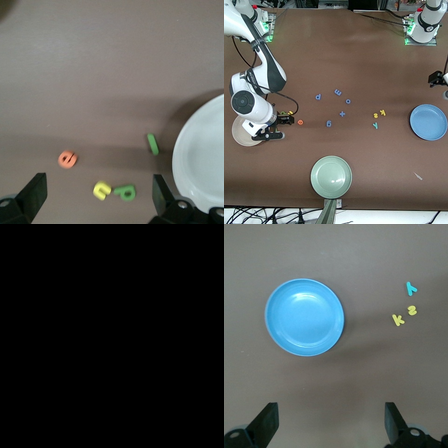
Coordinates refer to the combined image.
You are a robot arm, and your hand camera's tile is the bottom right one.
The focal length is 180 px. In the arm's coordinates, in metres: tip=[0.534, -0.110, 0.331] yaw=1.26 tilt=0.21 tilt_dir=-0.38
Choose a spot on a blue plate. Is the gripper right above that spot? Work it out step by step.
Blue plate: at (304, 317)
Spot straight below the gripper: (340, 326)
Offset right in the image: about -0.093 m
Offset up in the image: about 0.023 m
Image right, in the arm's axes = (cos(yaw), sin(yaw)) = (cos(1.26), sin(1.26)) = (0.306, 0.952)
Image up, in the arm's axes = (-sin(yaw), cos(yaw)) = (-0.952, 0.306)
Move = offset right * image right + offset up * image up = -0.093 * (0.306, 0.952) + 0.023 * (-0.952, 0.306) = (-0.050, -0.081) m
Target = tip + move = (0.534, -0.110) + (-0.050, -0.081) = (0.484, -0.191) m
Length of the move = sqrt((-0.050)^2 + (-0.081)^2) = 0.095 m
Lined up (within 0.02 m)? 0.095 >= 0.02, so no
